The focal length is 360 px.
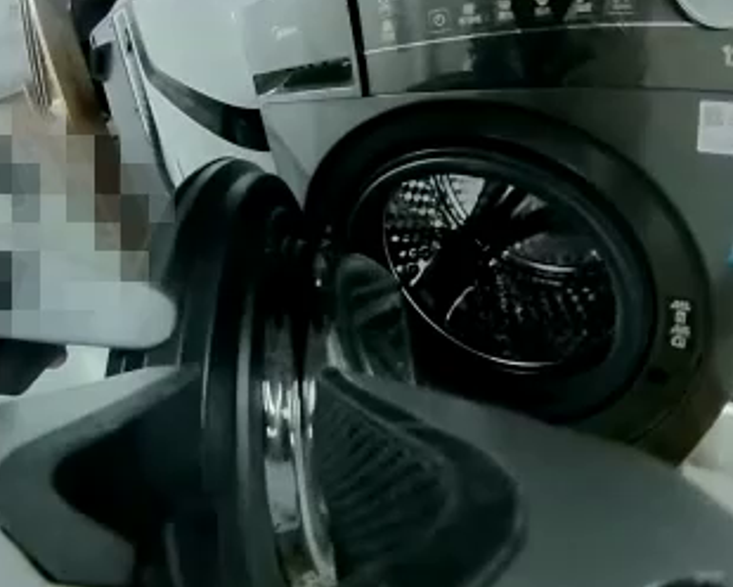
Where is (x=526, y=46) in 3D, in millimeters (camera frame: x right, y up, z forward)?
(128, 169, 223)

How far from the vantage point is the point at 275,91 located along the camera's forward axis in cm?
40.1

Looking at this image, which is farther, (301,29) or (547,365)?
(547,365)

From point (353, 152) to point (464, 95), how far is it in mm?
150

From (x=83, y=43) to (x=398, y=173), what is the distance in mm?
1750

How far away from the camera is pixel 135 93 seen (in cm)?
69.4

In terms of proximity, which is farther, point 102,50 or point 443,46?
point 102,50

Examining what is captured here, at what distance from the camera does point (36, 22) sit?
787 millimetres

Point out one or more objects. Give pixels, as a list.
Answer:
- drum (502, 273)

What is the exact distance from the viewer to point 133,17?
553mm

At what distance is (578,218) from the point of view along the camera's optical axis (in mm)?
293

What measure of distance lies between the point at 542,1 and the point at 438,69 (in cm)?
10.0

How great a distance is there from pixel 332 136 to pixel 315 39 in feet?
0.370

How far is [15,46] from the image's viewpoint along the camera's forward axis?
2620mm

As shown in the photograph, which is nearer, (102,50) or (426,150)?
(426,150)

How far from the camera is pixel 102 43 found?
0.649 m

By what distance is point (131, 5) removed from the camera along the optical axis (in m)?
0.536

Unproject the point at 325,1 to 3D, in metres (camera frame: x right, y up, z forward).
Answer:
(-0.026, 0.283, 0.277)
